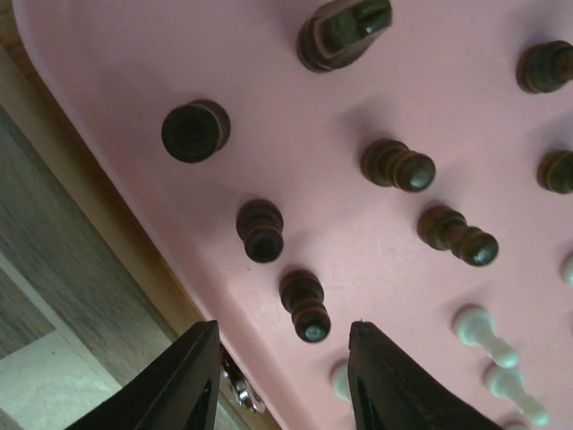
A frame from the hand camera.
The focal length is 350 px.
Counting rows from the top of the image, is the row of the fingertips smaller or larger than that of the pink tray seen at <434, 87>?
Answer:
Larger.
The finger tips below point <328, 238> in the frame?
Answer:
Yes.
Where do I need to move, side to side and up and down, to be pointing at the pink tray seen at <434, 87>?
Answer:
4.9 centimeters right and 6.2 centimeters up.
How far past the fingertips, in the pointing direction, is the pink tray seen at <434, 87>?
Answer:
Approximately 5.1 centimeters.
